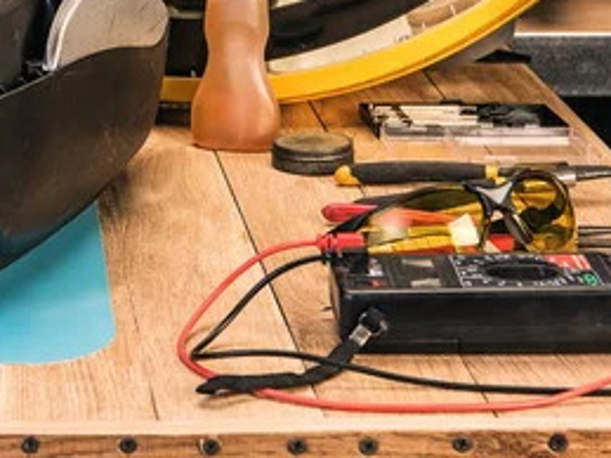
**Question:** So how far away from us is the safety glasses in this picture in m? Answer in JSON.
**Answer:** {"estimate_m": 1.70}

